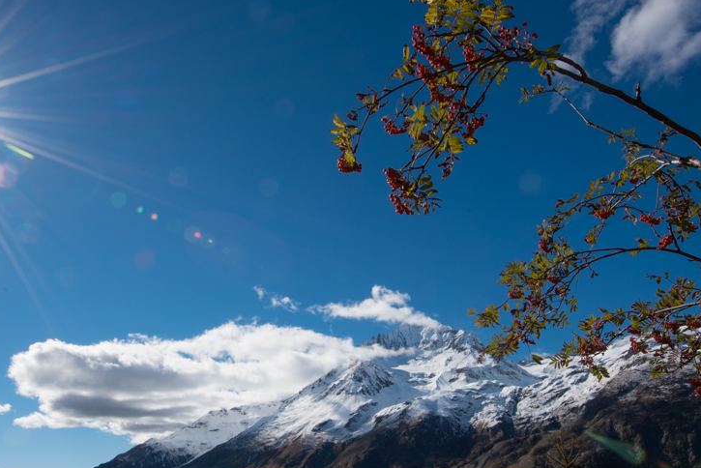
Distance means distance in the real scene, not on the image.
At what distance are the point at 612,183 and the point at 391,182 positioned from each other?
2.74 m

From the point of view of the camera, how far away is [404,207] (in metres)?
4.98

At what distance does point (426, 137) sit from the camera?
14.7 ft

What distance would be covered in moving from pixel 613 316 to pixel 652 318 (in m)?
0.47

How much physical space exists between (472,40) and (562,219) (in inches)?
99.3

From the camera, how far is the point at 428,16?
4.37m

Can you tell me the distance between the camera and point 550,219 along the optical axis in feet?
19.3

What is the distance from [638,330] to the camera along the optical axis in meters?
5.79

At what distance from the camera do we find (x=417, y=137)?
4442 mm

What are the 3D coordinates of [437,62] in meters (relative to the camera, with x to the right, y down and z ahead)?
(0.74, -1.50, 4.53)

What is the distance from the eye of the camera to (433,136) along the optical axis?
4.54m

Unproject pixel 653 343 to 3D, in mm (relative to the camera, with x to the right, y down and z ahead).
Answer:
(4210, 1617, 6854)

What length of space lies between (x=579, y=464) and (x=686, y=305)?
1944cm

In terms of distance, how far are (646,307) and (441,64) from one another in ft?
12.9

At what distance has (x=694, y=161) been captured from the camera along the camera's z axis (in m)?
5.14

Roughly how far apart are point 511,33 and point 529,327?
3.26 m

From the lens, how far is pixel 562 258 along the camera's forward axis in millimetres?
5527

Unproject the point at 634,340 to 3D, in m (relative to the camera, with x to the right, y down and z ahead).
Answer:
(3.75, 1.49, 6.48)
